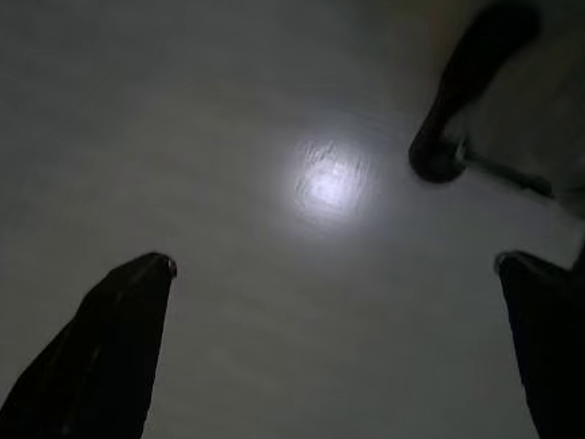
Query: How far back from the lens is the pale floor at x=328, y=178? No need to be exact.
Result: ~591 mm
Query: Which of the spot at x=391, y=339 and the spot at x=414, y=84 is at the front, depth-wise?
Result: the spot at x=414, y=84
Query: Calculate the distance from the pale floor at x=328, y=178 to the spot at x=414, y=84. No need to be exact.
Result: ~131 mm
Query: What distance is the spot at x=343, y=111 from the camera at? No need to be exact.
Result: ~569 mm
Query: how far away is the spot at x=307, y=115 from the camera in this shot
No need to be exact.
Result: ~573 mm
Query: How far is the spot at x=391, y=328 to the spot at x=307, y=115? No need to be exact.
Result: ~265 mm
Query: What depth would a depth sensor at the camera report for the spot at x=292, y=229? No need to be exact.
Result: ~610 mm
